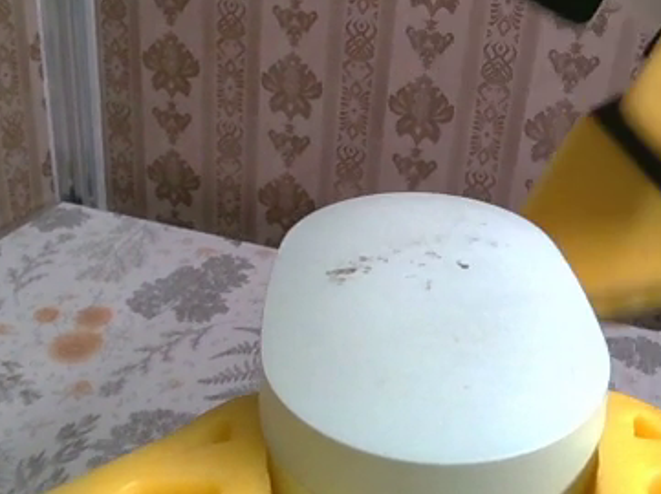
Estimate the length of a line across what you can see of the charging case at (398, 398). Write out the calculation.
Real size ≈ 3.5 cm
Opposite edges: (260, 395), (604, 404)
Size in pixels = √((604 − 260)² + (404 − 395)²) = 344 px
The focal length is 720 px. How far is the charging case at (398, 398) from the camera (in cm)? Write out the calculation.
Depth = focal length × real size / size in pixels = 720 × 3.5 / 344 = 7.3 cm
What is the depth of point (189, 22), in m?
0.76
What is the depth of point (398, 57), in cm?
71.7
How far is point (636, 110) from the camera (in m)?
0.12
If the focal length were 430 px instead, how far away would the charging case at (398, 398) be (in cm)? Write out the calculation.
Depth = focal length × real size / size in pixels = 430 × 3.5 / 344 = 4.4 cm
